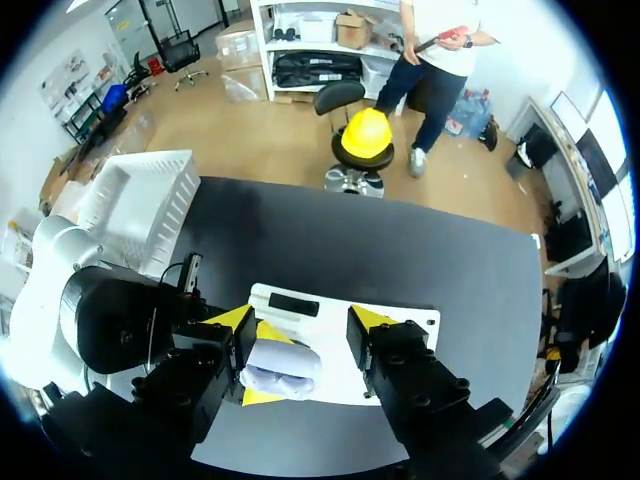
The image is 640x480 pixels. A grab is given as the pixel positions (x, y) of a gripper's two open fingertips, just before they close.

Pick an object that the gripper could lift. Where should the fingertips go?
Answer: [[291, 319], [298, 291]]

